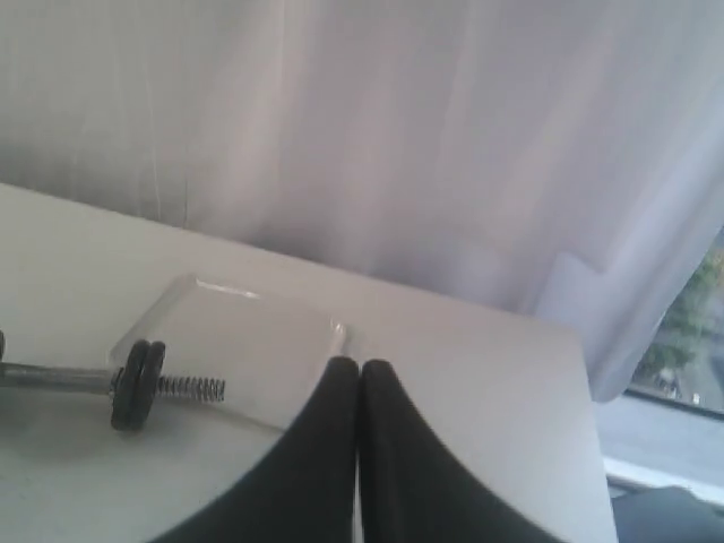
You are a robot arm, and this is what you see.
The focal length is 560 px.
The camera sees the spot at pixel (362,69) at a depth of 72.5 cm.
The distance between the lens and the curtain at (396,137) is 77.0 cm.
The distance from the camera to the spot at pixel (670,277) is 77.9 cm.
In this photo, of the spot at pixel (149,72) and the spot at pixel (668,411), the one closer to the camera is the spot at pixel (149,72).
